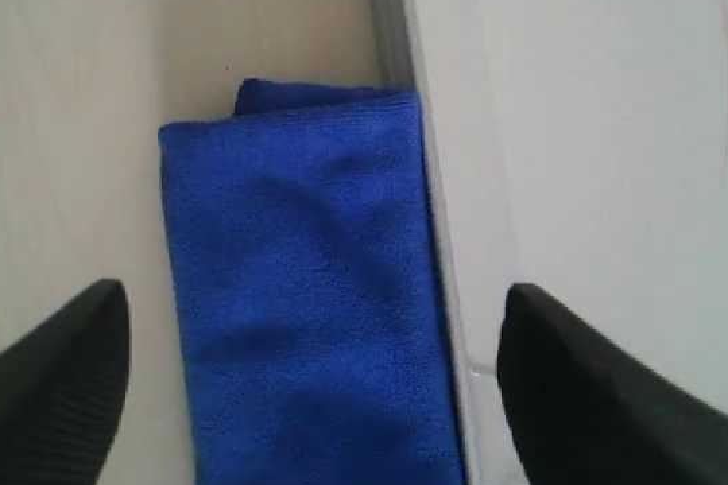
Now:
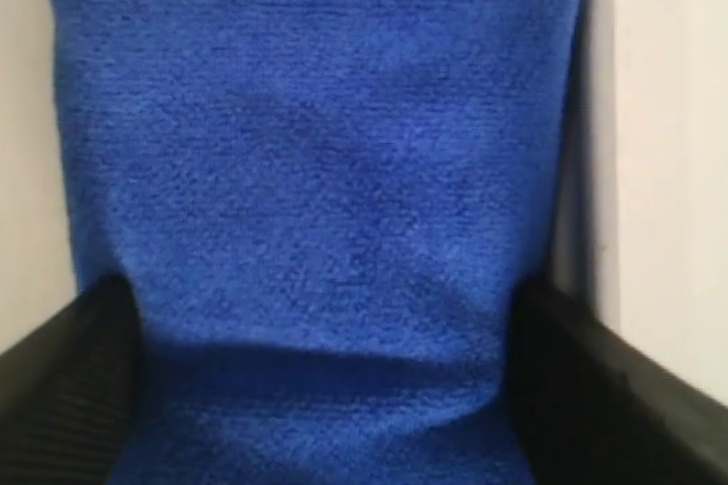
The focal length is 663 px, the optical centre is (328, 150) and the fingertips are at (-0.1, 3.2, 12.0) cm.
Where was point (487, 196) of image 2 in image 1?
[388, 219]
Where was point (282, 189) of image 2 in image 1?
[284, 223]
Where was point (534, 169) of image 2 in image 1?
[411, 203]
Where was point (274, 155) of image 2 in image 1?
[279, 206]
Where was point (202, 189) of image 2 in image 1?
[245, 227]
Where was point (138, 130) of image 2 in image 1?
[210, 201]
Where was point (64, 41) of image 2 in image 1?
[169, 161]
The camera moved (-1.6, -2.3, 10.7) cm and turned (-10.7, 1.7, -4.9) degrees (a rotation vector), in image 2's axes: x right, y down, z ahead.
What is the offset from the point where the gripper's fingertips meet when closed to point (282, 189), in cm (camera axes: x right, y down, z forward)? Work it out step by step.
Match in image 1: (284, 223)
Lens distortion: small
Corrected for the turn = (284, 223) rotated by (10.7, -1.7, 4.9) degrees = (264, 94)
Disparity in y = 94 - 189 = -95 px
Pixels from centre = 94 - 150 = -56 px
Depth = (focal length * move down - pixels from centre * move ahead) / disparity = (663 * (-2.3) - (-56) * 10.7) / (-95) = (-1524.9 - (-599.2)) / (-95) = -925.7 / (-95) = 9.7 cm
Right of the camera = (x - centre x) * depth / focal length = (282 - 328) * 9.7 / 663 = -0.7 cm
Down from the camera = (y - centre y) * depth / focal length = (189 - 150) * 9.7 / 663 = 0.6 cm
Offset = (right, down, depth) - fingertips = (-0.7, 0.6, 9.7) - (-0.1, 3.2, 12.0) = (-0.6, -2.6, -2.3) cm
Between the fingers? no
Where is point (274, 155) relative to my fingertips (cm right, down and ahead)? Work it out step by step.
Match in image 1: (279, 206)
Lens distortion: small
Corrected for the turn = (279, 206) rotated by (10.7, -1.7, 4.9) degrees = (260, 77)
Disparity in y = 77 - 155 = -78 px
Pixels from centre = 77 - 150 = -73 px
Depth = (focal length * move down - pixels from centre * move ahead) / disparity = (663 * (-2.3) - (-73) * 10.7) / (-78) = (-1524.9 - (-781.1)) / (-78) = -743.8 / (-78) = 9.5 cm
Right of the camera = (x - centre x) * depth / focal length = (274 - 328) * 9.5 / 663 = -0.8 cm
Down from the camera = (y - centre y) * depth / focal length = (155 - 150) * 9.5 / 663 = 0.1 cm
Offset = (right, down, depth) - fingertips = (-0.8, 0.1, 9.5) - (-0.1, 3.2, 12.0) = (-0.7, -3.1, -2.5) cm
Between the fingers? no
